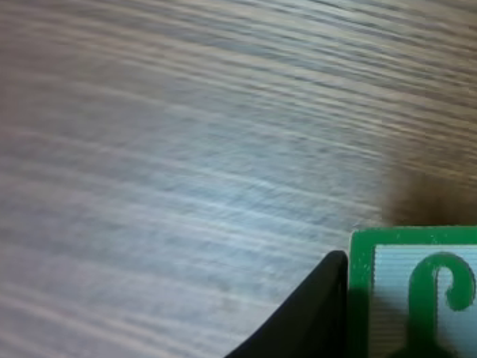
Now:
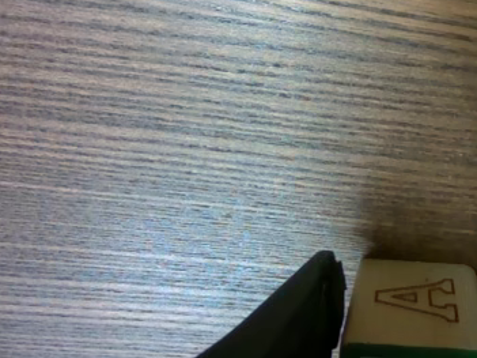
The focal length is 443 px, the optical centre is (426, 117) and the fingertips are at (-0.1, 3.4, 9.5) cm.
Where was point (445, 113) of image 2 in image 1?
out of view
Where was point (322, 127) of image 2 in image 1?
[428, 74]
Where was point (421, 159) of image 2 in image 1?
out of view
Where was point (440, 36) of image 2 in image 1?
out of view
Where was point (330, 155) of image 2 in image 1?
[431, 103]
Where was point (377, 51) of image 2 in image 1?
out of view
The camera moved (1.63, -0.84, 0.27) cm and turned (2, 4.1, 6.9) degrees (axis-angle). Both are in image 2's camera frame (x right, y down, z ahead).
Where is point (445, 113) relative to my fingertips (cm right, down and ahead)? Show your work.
In image 1: out of view, so can't triangulate
Estimated depth: about 10.4 cm
Right of the camera = (x - centre x) * depth / focal length = (445 - 426) * 10.4 / 443 = 0.4 cm
Down from the camera = (y - centre y) * depth / focal length = (113 - 117) * 10.4 / 443 = -0.1 cm
From the fingertips = (right, down, depth) - fingertips = (0.4, -0.1, 10.4) - (-0.1, 3.4, 9.5) = (0.5, -3.5, 0.9) cm
Between the fingers? no
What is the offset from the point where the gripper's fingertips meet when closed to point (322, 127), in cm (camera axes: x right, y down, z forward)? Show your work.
In image 1: (428, 74)
Lens distortion: small
With the camera's turn undone = (428, 74) rotated by (-2, -4.1, -6.9) degrees = (392, 91)
Shift in x = 392 - 322 = 70 px
Pixels from centre = 392 - 426 = -34 px
Depth = (focal length * move right - pixels from centre * move ahead) / shift = (443 * 1.63 - (-34) * 0.27) / 70 = (722.09 - (-9.18)) / 70 = 731.27 / 70 = 10.4 cm
Right of the camera = (x - centre x) * depth / focal length = (322 - 426) * 10.4 / 443 = -2.4 cm
Down from the camera = (y - centre y) * depth / focal length = (127 - 117) * 10.4 / 443 = 0.2 cm
From the fingertips = (right, down, depth) - fingertips = (-2.4, 0.2, 10.4) - (-0.1, 3.4, 9.5) = (-2.3, -3.2, 0.9) cm
Between the fingers? no
